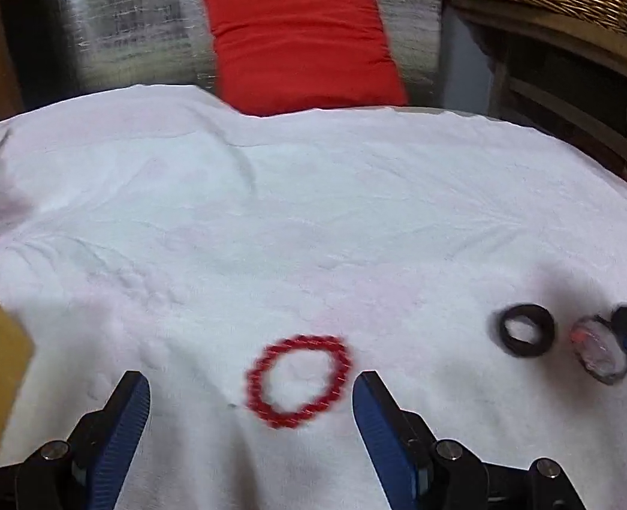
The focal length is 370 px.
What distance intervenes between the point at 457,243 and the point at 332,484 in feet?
0.703

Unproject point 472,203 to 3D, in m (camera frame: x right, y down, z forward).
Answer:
(0.163, -0.053, 0.351)

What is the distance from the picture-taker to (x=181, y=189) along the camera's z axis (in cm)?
38.2

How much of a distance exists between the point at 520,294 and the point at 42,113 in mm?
700

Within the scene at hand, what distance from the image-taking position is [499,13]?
0.651m

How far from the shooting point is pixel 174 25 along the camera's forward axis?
746mm

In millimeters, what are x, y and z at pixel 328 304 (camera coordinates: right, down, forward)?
(10, 33, 246)

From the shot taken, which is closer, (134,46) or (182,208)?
(182,208)

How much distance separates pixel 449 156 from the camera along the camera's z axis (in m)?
0.444

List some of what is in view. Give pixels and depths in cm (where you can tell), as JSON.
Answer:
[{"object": "red cushion", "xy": [303, 45], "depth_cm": 68.5}, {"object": "white bedspread", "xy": [309, 207], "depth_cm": 34.2}, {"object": "black ring", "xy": [526, 330]}, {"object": "red bead bracelet", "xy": [298, 381]}]

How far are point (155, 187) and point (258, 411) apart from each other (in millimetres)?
303

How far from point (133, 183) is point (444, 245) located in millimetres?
356

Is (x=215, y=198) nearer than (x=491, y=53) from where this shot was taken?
Yes

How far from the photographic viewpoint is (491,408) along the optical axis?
7.29 inches

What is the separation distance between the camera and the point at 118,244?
1.001 ft

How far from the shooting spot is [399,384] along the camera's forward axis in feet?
0.662

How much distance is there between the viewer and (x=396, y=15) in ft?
2.659

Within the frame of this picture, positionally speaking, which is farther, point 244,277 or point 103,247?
point 103,247
